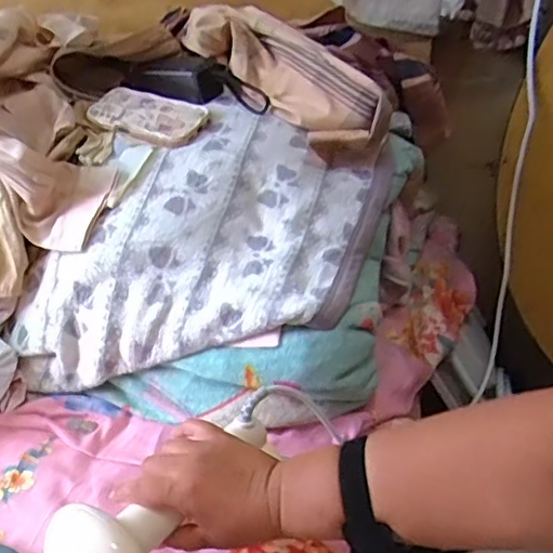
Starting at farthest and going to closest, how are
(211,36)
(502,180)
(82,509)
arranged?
(502,180)
(211,36)
(82,509)

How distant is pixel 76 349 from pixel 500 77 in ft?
2.892

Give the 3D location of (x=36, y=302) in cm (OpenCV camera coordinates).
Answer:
(-29.8, 3.3, 72.9)

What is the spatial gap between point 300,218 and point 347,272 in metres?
0.094

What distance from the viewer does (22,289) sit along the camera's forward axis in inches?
28.92

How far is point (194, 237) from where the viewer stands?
2.325 feet

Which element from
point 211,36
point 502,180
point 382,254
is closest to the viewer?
point 382,254

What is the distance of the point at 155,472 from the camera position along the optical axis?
485mm

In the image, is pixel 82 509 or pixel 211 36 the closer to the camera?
pixel 82 509

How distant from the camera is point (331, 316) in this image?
0.646m

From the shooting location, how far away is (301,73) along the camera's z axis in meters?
0.838

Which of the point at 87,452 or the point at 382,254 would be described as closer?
the point at 87,452

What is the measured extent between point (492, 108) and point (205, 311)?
0.783 meters

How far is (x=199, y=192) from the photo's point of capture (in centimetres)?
74.0

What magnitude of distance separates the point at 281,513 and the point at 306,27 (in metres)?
0.790

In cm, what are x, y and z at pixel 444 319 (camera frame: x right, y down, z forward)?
(25.6, 7.3, 99.6)

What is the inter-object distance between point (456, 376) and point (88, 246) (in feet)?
1.950

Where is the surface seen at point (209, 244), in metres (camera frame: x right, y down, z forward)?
(-0.080, -0.034, 0.708)

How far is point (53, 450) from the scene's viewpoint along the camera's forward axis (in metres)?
0.638

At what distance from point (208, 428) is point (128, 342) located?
0.195 metres

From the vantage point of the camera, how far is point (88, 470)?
62.1 cm

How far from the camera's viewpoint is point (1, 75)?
0.853 metres

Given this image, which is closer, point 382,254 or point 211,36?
point 382,254
